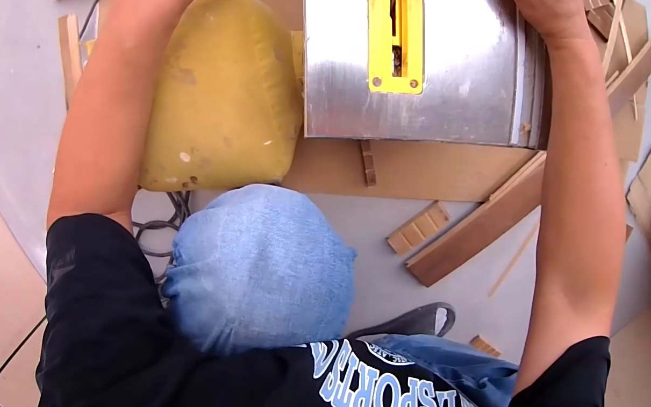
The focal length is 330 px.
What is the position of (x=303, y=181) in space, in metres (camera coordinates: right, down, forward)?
(-0.039, -0.039, 0.595)

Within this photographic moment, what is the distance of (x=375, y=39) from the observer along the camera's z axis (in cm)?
26.2

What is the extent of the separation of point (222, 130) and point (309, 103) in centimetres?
10.0

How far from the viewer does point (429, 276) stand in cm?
66.8

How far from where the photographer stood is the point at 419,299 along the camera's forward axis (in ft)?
2.322

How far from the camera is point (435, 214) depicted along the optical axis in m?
0.617

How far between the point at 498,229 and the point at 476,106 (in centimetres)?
42.8

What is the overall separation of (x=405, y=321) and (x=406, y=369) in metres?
0.440

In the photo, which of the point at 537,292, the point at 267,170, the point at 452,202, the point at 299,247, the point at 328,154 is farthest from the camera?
the point at 452,202

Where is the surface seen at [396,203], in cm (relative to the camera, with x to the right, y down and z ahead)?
(13.3, 0.0, 61.9)

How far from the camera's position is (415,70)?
27.3 centimetres

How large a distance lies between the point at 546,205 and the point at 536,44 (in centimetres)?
16.2

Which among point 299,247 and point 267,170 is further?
point 267,170

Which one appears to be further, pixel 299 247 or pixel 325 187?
pixel 325 187

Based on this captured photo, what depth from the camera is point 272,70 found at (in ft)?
1.100

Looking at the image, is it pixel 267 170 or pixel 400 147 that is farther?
pixel 400 147

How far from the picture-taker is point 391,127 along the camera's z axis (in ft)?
0.959

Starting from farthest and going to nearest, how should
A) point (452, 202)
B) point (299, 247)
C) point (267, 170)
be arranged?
point (452, 202)
point (267, 170)
point (299, 247)

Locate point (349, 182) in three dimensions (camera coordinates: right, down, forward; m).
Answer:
(0.043, -0.037, 0.590)

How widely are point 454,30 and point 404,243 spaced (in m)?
0.452

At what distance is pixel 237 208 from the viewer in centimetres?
23.1

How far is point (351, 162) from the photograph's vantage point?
0.575 metres

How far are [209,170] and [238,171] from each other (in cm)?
3.3
